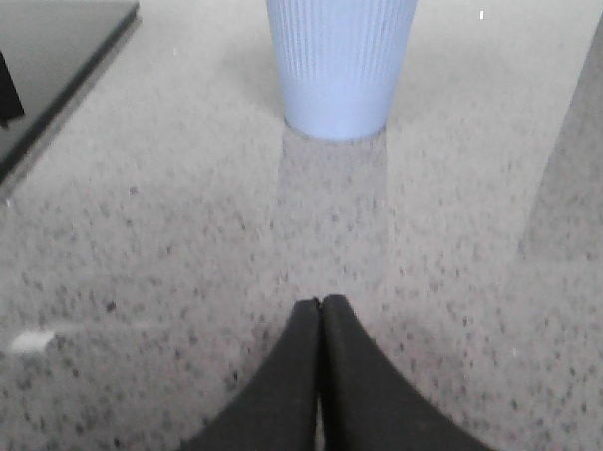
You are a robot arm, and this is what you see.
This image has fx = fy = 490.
How far is the pale blue ribbed cup at 341,54 beyond where the jaws currently end, along the gripper axis (inches)? Tell me briefly. -> Around 5.1 in forward.
how much do we shift the wrist sideways to center the fingers on the pale blue ribbed cup at 341,54
Use inches. Tell me briefly. -> 0.4 in right or so.
In the robot's wrist image, does the tool tip move up or down to aim at the pale blue ribbed cup at 341,54? Tell me briefly. -> Shift up.
